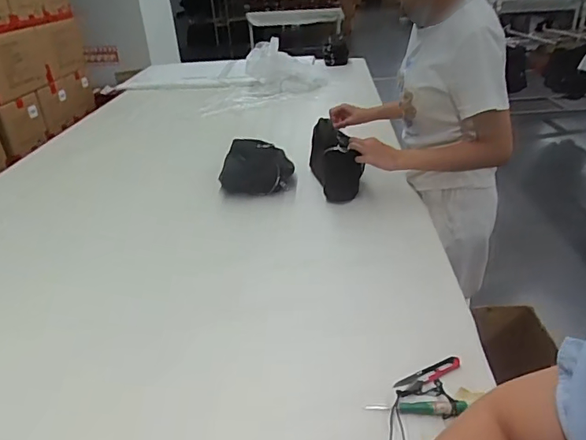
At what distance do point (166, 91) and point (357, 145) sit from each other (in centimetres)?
182.5

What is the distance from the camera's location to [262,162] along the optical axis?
4.382ft

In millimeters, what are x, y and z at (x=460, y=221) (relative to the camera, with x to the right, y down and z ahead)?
(414, 5, 1183)

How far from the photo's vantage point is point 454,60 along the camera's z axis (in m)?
0.977

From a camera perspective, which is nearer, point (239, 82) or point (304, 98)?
point (304, 98)

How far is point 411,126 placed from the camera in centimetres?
120.0

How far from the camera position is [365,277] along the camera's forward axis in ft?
3.215

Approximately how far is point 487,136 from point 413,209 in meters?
0.264

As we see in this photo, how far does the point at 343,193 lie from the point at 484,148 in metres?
0.361

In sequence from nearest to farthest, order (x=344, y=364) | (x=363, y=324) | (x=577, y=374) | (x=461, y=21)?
1. (x=577, y=374)
2. (x=344, y=364)
3. (x=363, y=324)
4. (x=461, y=21)

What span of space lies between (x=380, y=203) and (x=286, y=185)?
0.854 ft

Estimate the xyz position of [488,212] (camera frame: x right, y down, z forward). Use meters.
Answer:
(0.500, -0.019, 1.221)

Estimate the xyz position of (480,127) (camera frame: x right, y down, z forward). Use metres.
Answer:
(0.407, -0.201, 1.039)

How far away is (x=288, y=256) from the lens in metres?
1.017

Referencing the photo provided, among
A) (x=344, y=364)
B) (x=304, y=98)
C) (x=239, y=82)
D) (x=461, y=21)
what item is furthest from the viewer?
(x=239, y=82)

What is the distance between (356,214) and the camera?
3.941 feet

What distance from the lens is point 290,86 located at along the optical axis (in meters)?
2.474

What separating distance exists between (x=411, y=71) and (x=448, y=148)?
21.0cm

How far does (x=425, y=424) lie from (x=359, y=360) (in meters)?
0.165

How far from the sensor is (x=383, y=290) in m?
0.951

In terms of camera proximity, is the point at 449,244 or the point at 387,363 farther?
the point at 449,244

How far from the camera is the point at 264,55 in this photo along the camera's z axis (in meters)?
2.548

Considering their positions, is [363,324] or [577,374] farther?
[363,324]
